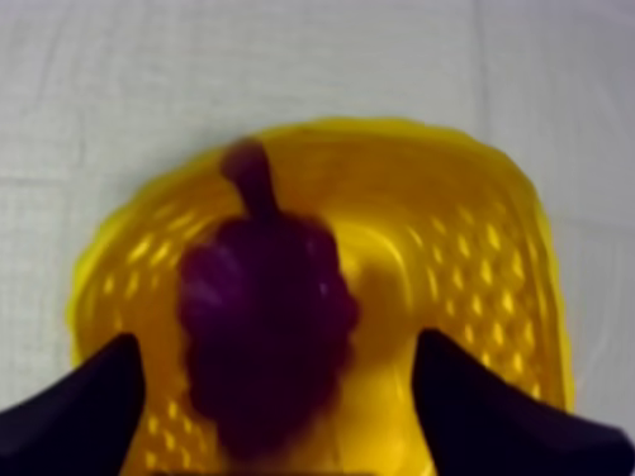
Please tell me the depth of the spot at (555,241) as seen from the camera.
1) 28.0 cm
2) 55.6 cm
1)
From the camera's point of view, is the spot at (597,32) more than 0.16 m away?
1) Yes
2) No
1)
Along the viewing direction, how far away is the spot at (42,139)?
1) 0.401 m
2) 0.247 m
2)
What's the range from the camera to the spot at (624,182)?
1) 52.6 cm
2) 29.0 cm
2)
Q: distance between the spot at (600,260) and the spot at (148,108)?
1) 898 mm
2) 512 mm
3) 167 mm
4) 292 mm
4)
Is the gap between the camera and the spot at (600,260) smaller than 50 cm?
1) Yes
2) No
1)
